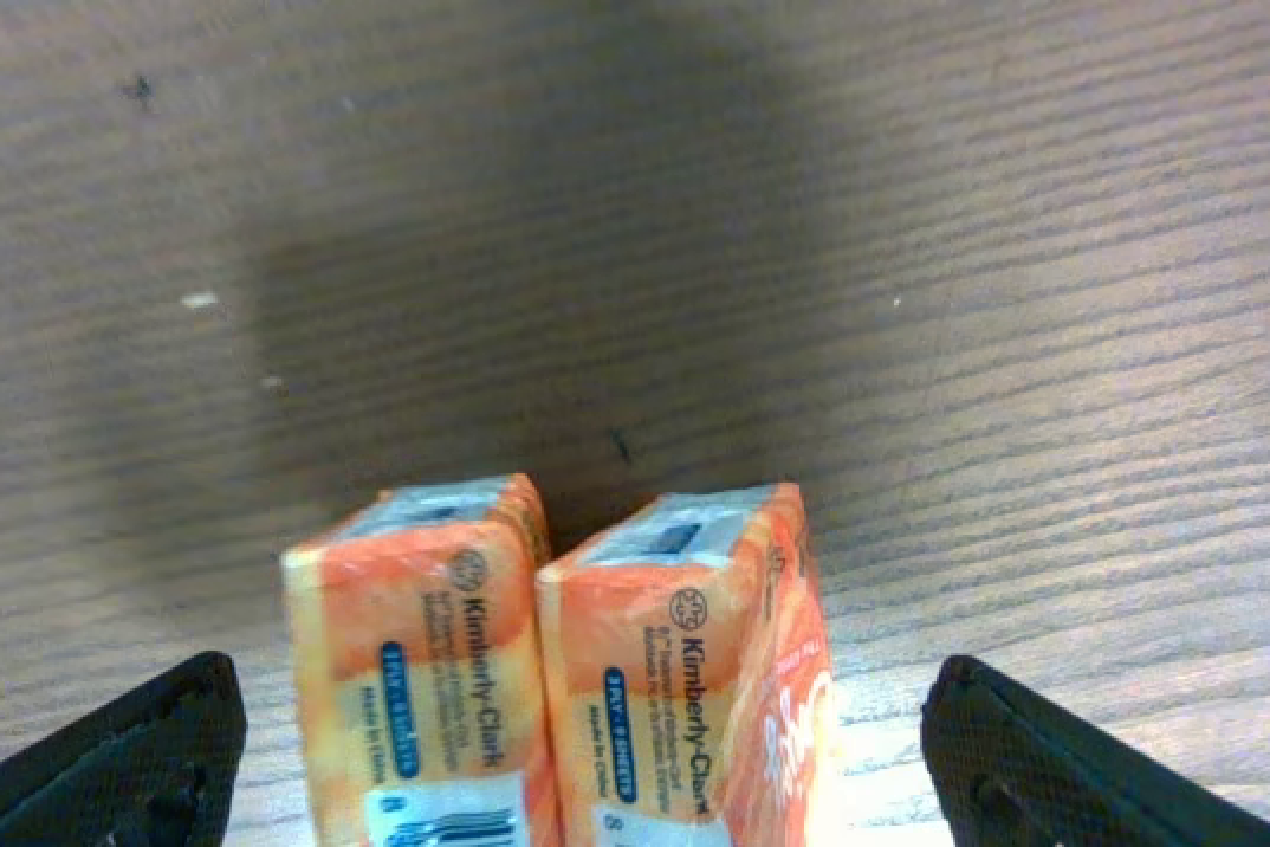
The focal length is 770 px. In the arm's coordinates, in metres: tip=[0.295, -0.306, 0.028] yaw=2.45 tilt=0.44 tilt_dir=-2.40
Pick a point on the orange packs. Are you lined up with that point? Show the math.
Orange packs: at (679, 639)
Going straight down, the gripper lands at: (569, 698)
Offset right in the picture ≈ 0.010 m
Offset up in the picture ≈ 0.013 m
Picture right, in the arm's axes = (cos(yaw), sin(yaw)) = (cos(2.45), sin(2.45)) = (-0.770, 0.638)
Picture up, in the arm's axes = (-sin(yaw), cos(yaw)) = (-0.638, -0.770)
Move = offset right × picture right + offset up × picture up = 0.010 × (-0.770, 0.638) + 0.013 × (-0.638, -0.770) = (-0.016, -0.004) m
Target = tip + move = (0.295, -0.306) + (-0.016, -0.004) = (0.279, -0.310) m
Length of the move = √((-0.016)² + (-0.004)²) = 0.016 m
Lined up (within 0.02 m)? 0.016 < 0.02, so yes
